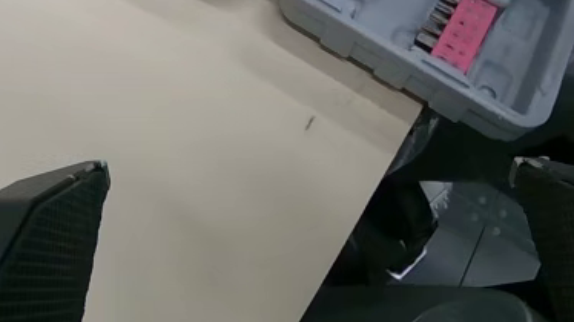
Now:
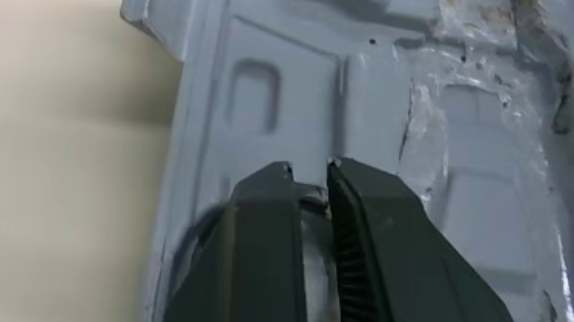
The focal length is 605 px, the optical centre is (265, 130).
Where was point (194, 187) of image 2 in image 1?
out of view
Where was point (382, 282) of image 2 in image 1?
on the gripper
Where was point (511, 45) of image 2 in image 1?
out of view
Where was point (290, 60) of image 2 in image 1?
out of view
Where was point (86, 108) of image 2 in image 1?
out of view
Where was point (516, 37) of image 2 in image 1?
out of view
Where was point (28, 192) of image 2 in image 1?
out of view
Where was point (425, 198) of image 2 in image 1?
out of view
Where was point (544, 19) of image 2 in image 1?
out of view
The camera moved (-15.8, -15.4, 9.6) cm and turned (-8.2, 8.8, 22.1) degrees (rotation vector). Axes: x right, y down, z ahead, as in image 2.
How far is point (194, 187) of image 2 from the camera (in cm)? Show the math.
Match in image 1: out of view, so can't triangulate
Depth ≈ 14.7 cm
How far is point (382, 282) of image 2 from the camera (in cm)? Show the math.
Match in image 1: it moves with the camera, so can't triangulate
Depth ≈ 6.7 cm
